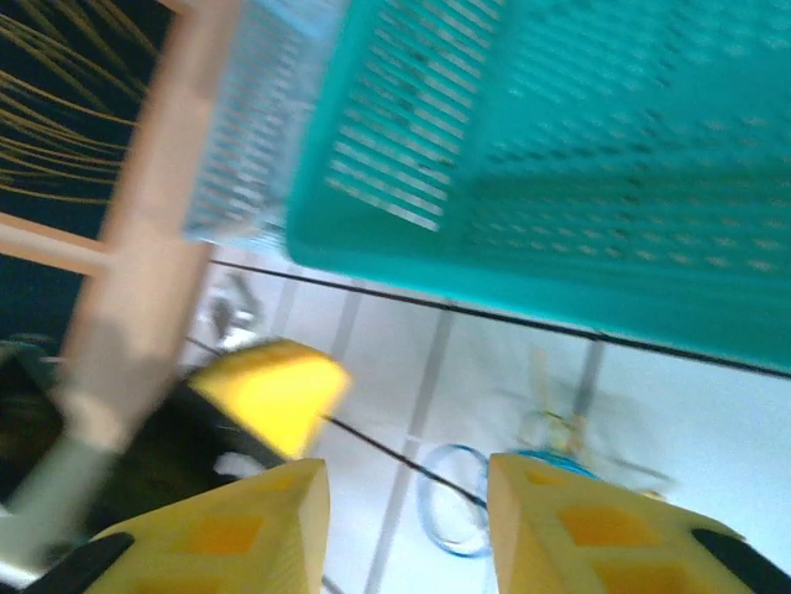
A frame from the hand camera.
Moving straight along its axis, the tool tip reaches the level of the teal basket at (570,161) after 20.9 centimetres.
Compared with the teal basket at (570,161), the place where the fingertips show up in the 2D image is lower.
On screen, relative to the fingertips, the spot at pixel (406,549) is lower.
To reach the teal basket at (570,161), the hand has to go right.
